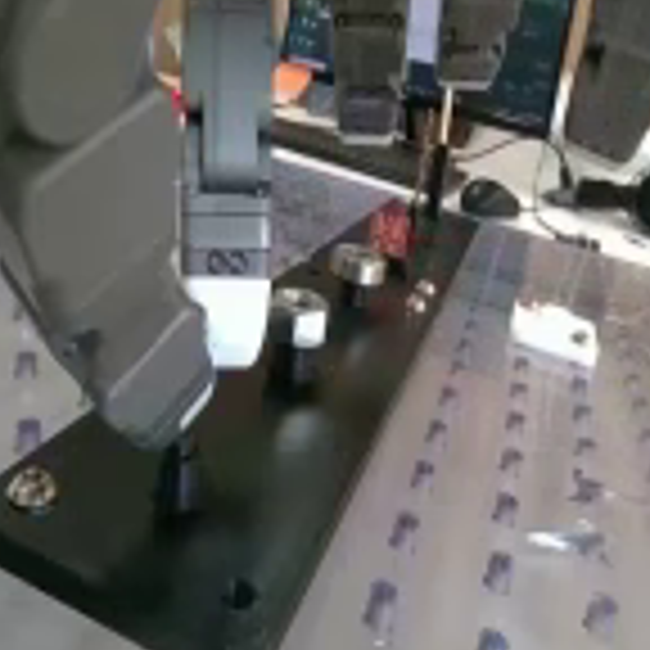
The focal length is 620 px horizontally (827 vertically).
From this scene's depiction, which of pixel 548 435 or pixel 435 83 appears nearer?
pixel 548 435

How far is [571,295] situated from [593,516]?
7.95 inches

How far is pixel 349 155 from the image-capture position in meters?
1.01

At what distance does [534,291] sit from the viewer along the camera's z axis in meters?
0.36

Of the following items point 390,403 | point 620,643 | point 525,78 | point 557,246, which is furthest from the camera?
point 525,78

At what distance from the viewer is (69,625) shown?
121 millimetres

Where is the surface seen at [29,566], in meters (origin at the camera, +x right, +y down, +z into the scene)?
(-0.060, 0.037, 0.127)

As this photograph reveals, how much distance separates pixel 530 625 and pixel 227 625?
2.79 inches

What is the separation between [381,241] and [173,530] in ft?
0.68

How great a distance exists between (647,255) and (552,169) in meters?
0.37

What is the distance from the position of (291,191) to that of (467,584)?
1.097 ft

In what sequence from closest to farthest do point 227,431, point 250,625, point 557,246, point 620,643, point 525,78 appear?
point 250,625 → point 620,643 → point 227,431 → point 557,246 → point 525,78

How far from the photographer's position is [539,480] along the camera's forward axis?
0.19 metres

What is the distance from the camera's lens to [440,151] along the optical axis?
1.430 feet

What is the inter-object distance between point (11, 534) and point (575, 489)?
157 mm

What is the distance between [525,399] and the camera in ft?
0.79

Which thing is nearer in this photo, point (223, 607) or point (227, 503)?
point (223, 607)

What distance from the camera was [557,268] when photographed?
411 mm

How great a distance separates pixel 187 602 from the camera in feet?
0.40

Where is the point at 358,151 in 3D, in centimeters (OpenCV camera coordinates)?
(5.7, -22.1, 103.9)

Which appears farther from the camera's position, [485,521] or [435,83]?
[435,83]

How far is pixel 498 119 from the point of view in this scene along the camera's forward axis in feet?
3.57

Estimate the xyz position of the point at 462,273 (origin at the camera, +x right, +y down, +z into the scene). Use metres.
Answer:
(0.082, -0.023, 0.365)
